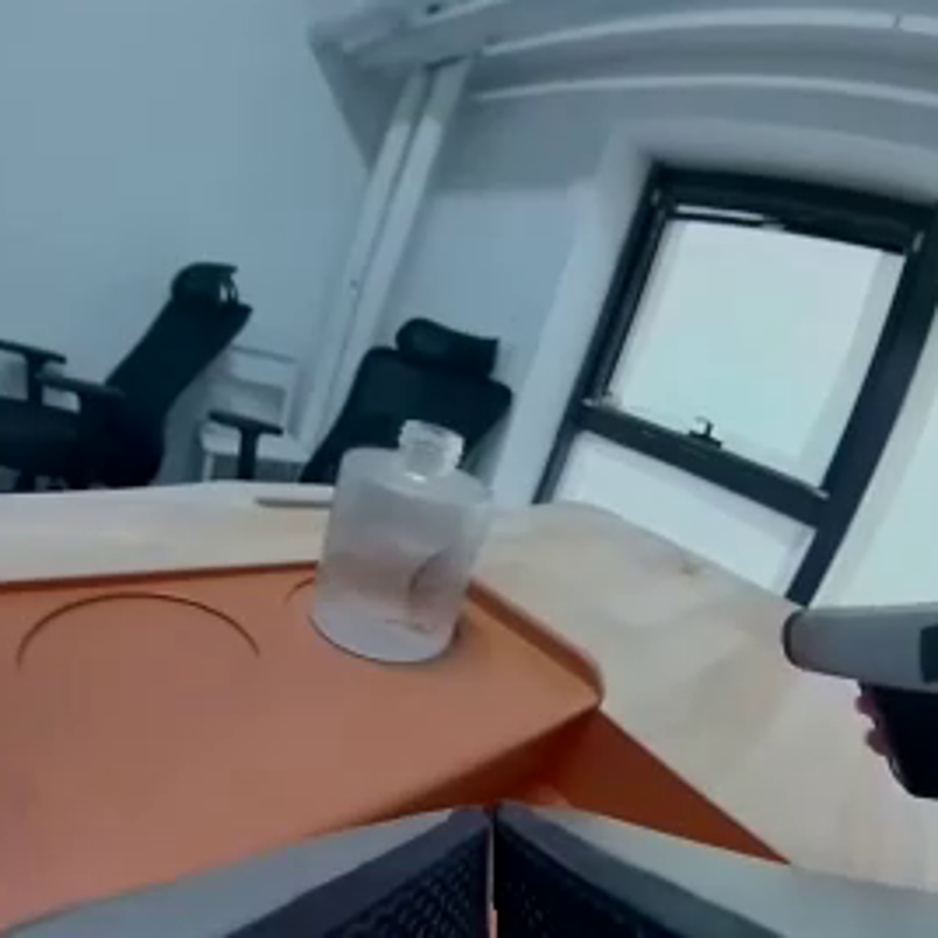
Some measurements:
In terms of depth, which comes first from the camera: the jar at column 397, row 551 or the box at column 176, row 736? box
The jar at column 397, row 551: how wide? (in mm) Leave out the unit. 56
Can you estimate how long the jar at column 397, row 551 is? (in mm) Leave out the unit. 93
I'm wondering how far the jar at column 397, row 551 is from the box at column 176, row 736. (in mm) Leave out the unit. 96
